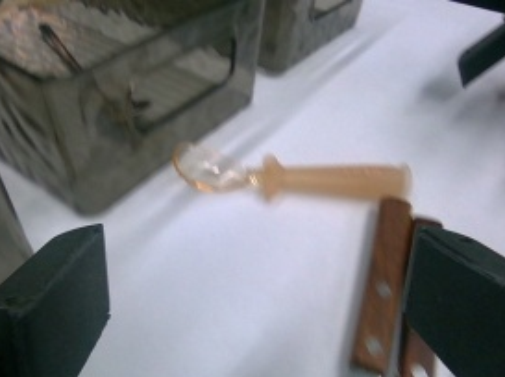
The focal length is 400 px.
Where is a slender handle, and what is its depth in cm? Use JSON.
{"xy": [357, 182], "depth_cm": 21.5}
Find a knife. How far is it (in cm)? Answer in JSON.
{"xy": [380, 311], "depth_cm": 16.6}
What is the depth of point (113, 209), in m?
0.208
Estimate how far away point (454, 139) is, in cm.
26.9
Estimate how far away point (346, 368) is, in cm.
16.1
